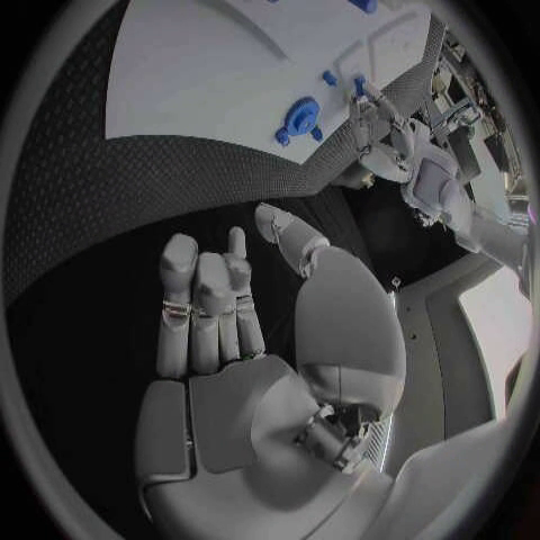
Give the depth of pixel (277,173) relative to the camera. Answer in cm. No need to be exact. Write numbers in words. thirty-five centimetres
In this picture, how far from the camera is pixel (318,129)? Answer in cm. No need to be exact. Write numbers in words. twenty-three centimetres
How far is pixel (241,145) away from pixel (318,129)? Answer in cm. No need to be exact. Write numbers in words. sixteen centimetres
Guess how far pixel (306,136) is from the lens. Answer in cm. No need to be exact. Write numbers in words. twenty-six centimetres
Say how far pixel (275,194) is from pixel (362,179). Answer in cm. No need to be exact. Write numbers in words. one hundred fifty-eight centimetres
